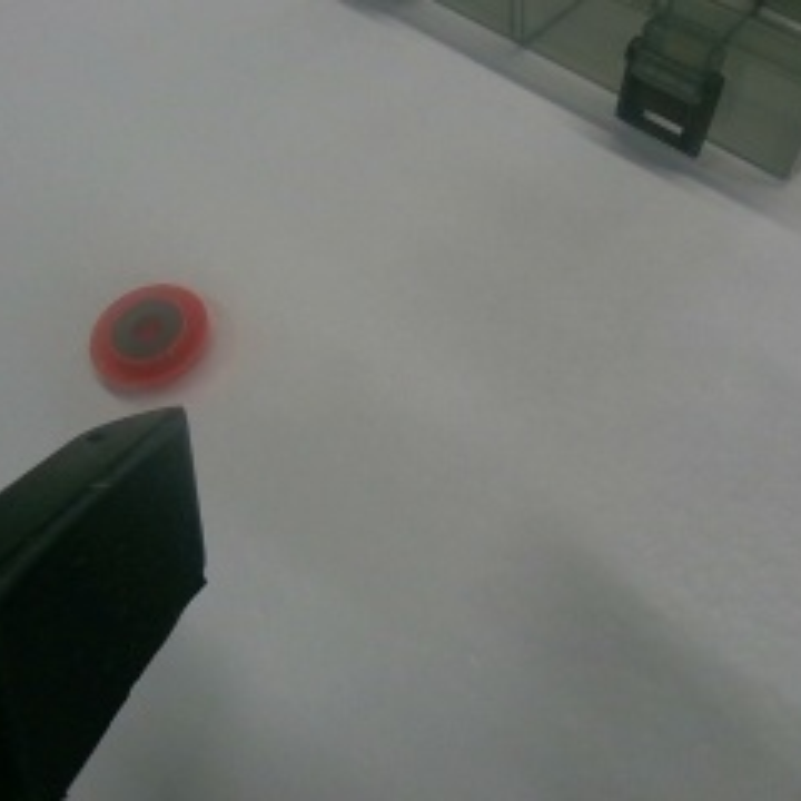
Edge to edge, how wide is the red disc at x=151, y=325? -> 2.9 cm
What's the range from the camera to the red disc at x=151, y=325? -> 18.0 cm
